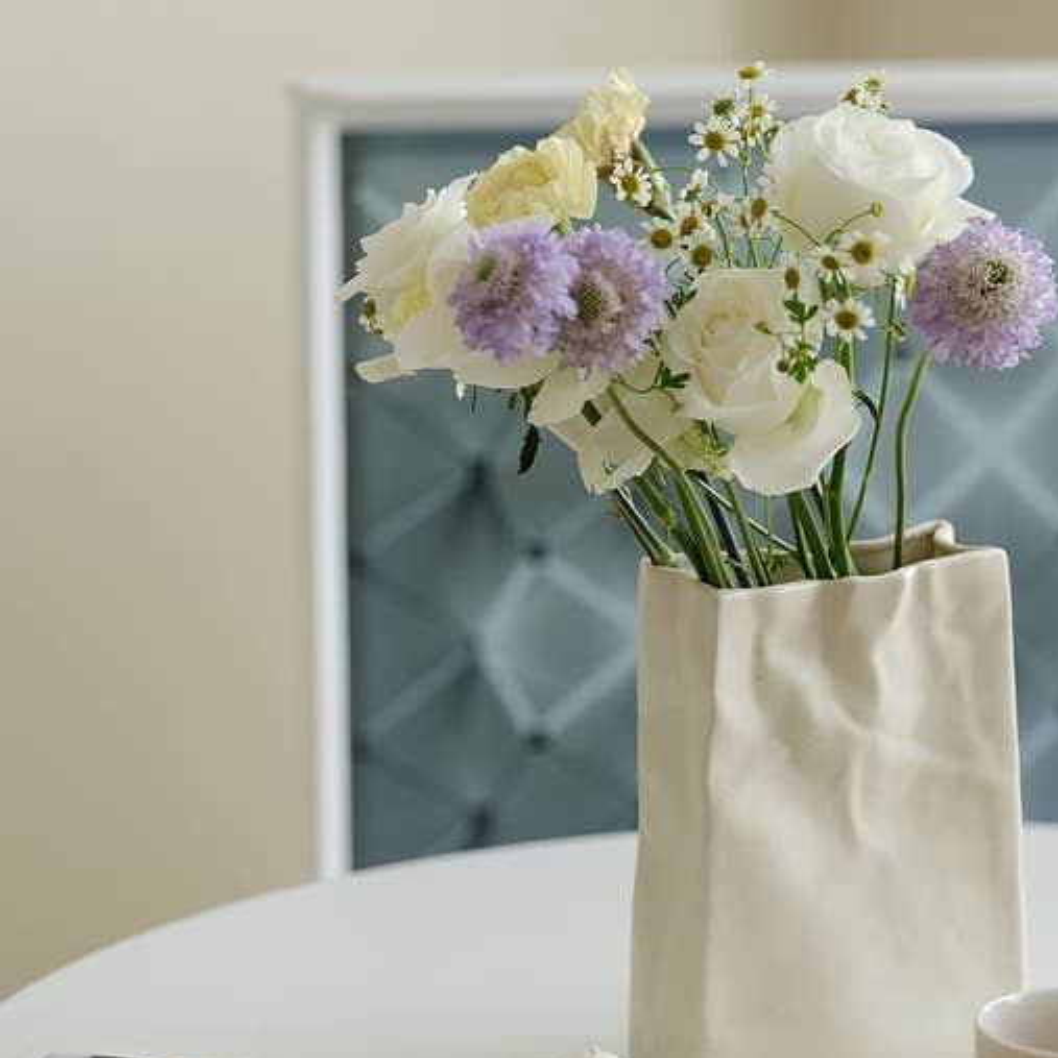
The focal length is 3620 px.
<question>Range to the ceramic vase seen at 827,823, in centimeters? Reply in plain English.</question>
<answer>The ceramic vase seen at 827,823 is at a depth of 128.4 centimeters.</answer>
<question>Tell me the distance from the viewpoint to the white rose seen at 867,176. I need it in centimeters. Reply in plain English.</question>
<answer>The white rose seen at 867,176 appears at a camera distance of 120.3 centimeters.</answer>
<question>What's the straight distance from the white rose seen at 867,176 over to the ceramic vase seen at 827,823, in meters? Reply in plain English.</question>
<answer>Straight-line distance, the white rose seen at 867,176 to the ceramic vase seen at 827,823: 0.233 meters.</answer>
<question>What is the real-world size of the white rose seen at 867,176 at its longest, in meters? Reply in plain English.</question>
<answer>Lengthwise, the white rose seen at 867,176 comes in at around 0.077 meters.</answer>
